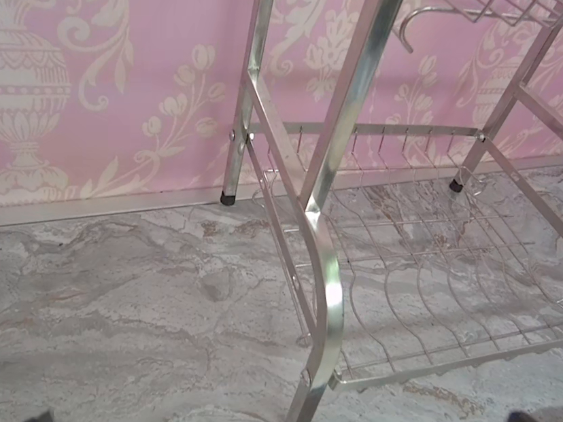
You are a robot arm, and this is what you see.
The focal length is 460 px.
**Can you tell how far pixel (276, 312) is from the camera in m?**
0.412 m.

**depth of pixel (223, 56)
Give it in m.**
0.412 m.

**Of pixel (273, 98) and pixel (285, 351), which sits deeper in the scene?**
Pixel (273, 98).

